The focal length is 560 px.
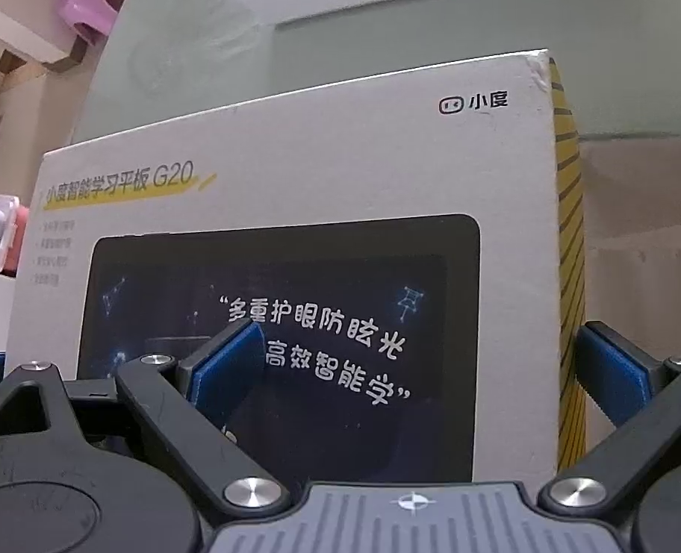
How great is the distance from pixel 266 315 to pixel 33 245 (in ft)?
0.447

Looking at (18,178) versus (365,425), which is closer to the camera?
(365,425)

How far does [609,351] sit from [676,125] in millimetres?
166

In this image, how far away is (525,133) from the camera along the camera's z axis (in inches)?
4.80

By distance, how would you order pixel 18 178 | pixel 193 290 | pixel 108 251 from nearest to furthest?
pixel 193 290 < pixel 108 251 < pixel 18 178

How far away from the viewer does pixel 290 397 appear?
0.137 metres

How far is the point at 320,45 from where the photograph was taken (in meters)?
0.339

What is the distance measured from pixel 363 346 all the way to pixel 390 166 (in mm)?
45

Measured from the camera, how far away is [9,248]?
184.2cm

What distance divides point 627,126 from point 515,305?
0.163 m

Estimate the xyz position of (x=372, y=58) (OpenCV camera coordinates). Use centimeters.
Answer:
(1.8, -13.0, 31.3)

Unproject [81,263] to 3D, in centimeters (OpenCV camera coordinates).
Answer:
(-9.9, -0.2, 19.5)

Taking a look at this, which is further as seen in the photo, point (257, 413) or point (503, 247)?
point (257, 413)

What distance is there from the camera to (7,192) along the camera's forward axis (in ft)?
7.913

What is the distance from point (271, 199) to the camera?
15.4cm

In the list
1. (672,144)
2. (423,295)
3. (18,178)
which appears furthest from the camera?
(18,178)

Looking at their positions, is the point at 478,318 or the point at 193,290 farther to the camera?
the point at 193,290

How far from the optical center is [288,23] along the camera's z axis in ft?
1.180

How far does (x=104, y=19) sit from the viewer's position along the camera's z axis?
2.054 metres

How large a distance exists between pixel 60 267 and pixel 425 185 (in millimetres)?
152

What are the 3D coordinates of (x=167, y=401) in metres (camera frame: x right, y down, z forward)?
(-0.027, 0.020, 0.083)

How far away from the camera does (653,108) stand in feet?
0.718
